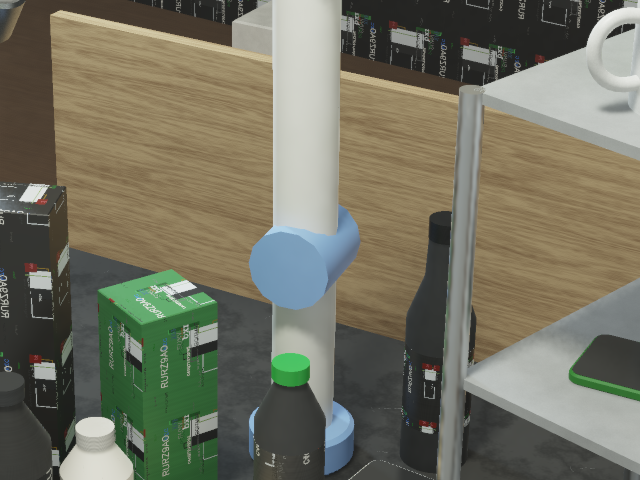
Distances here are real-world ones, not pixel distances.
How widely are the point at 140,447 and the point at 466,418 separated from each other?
0.295 meters

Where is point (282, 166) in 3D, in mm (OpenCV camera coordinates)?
(-30, -59, 1499)

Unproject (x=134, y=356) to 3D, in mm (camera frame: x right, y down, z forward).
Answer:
(-146, 92, 1460)

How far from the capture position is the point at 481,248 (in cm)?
191.1

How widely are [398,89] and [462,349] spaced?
2.092 ft

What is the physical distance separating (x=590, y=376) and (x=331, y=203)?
1.005 ft

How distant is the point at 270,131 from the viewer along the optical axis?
198.7cm

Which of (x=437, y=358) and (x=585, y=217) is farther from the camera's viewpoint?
(x=585, y=217)

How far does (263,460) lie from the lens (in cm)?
145.9

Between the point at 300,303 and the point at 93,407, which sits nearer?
the point at 300,303

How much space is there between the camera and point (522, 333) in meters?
1.926

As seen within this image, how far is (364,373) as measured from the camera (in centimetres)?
176.7

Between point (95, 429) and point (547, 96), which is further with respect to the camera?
point (95, 429)

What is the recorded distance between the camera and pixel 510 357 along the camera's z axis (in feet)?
4.401

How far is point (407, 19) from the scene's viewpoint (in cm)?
474.3

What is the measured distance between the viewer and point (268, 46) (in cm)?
373.4

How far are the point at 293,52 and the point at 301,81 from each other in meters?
0.024
